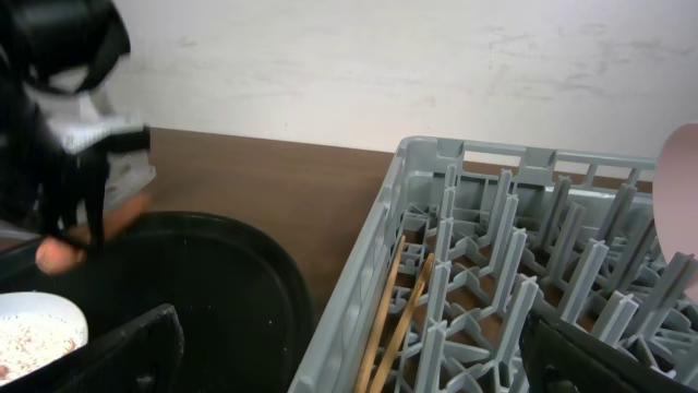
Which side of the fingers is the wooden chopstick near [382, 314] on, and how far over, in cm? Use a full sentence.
Seen from the wrist camera, the wooden chopstick near [382, 314] is offset from the fingertips by 2.8 cm to the right.
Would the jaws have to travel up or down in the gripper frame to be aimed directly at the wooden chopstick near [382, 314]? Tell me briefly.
Move down.
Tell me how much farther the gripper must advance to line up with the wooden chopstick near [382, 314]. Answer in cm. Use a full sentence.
Moving straight along its axis, the tool tip reaches the level of the wooden chopstick near [382, 314] after 14.7 cm.
